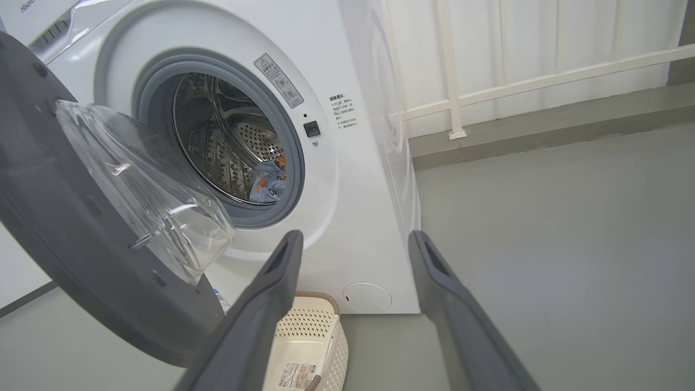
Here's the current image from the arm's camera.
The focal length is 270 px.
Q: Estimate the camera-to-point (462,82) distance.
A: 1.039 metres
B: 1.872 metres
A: A
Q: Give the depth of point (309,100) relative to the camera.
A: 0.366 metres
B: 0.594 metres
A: A
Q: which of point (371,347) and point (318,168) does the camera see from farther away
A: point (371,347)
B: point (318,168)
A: A
